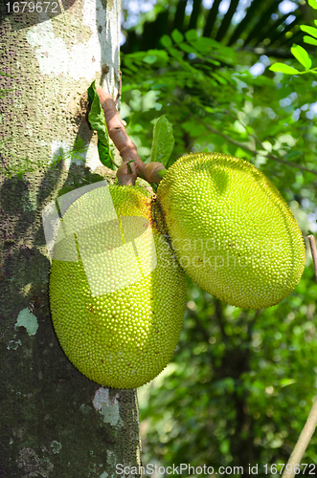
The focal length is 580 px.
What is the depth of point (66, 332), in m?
0.85
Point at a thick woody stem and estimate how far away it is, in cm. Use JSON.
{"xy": [125, 146], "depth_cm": 100.3}
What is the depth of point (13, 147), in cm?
88.0
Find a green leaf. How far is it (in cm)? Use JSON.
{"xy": [100, 127], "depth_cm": 93.7}
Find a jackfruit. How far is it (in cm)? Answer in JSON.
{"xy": [116, 289], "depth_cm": 86.4}
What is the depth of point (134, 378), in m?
0.86
